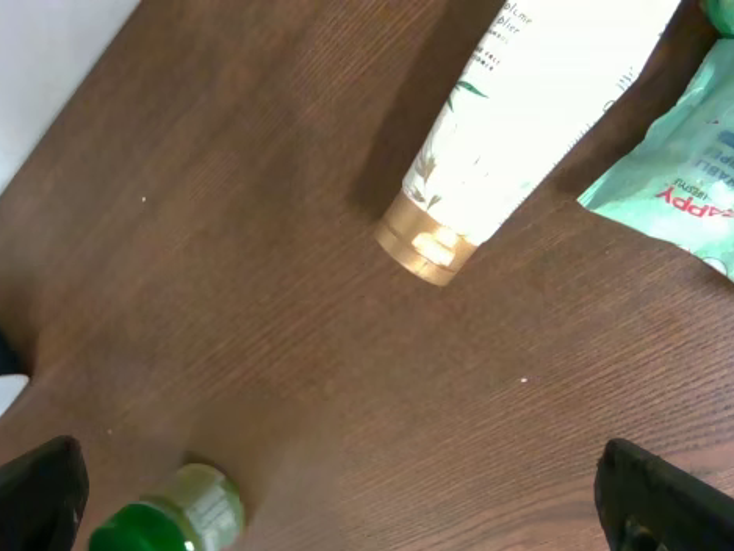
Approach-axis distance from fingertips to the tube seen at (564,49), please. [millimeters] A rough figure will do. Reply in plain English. The along-axis distance from the fingertips to the tube works out to 158 mm.
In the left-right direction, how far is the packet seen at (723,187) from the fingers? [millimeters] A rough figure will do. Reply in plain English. Lining my fingers up with the packet seen at (723,187) takes a sideways move of 149 mm right.
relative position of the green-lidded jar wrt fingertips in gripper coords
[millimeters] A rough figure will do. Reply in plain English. For the jaws to reach the green-lidded jar, they need to travel 96 mm left, 196 mm down and 148 mm forward.
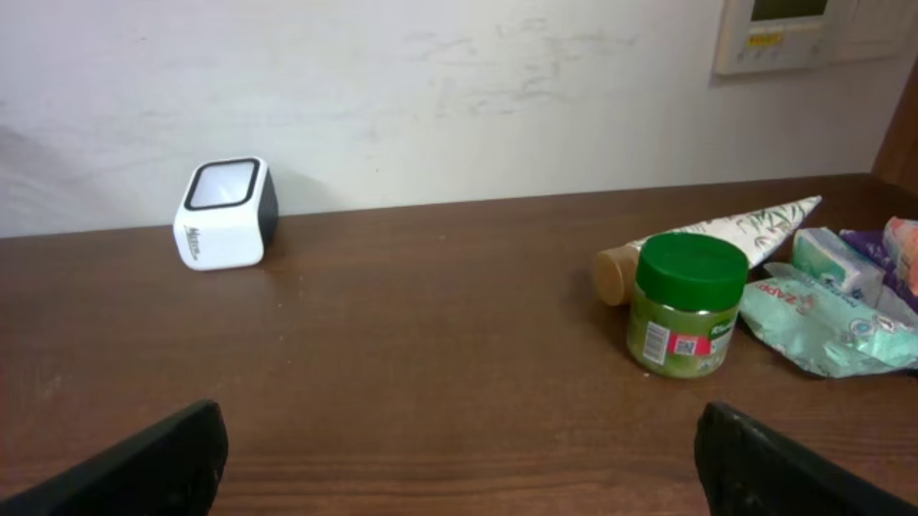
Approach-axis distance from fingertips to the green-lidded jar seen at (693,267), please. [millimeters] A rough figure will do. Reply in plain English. The along-axis distance from the fingertips to the green-lidded jar works out to 195 mm.
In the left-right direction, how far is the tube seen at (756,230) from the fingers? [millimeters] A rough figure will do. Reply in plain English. Lining my fingers up with the tube seen at (756,230) takes a sideways move of 266 mm right.
